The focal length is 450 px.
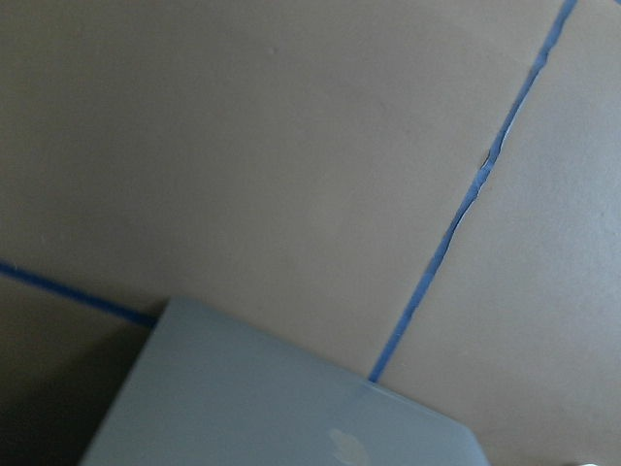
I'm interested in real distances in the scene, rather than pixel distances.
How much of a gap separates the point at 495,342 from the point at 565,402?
0.345ft

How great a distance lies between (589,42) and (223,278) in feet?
1.163

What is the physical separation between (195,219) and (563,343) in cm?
35.4

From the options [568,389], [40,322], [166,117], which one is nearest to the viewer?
[166,117]

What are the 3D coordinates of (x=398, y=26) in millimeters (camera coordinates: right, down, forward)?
(67, -159, 344)

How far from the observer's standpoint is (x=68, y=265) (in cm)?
35.5

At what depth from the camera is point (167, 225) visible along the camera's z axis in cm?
35.7

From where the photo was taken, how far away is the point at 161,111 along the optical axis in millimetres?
338

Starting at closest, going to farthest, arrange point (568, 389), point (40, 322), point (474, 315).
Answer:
point (40, 322) → point (474, 315) → point (568, 389)

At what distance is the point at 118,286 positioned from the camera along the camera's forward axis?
14.31 inches

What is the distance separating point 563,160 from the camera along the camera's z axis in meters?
0.384

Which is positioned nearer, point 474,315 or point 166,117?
point 166,117

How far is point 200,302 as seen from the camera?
37.3 cm

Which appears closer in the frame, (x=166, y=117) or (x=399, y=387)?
(x=166, y=117)

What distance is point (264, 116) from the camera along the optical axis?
0.347 m

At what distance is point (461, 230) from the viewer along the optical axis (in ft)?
1.269

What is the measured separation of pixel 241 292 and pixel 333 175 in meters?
0.123

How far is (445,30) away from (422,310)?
0.230 m

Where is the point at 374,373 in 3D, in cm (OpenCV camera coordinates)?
(5.7, 12.4, 40.8)

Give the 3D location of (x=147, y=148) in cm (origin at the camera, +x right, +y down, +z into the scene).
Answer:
(-12.4, -6.6, 34.2)

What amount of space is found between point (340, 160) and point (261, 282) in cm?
11.9

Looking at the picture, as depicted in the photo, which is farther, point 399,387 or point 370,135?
point 399,387

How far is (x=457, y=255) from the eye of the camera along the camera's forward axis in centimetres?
39.2
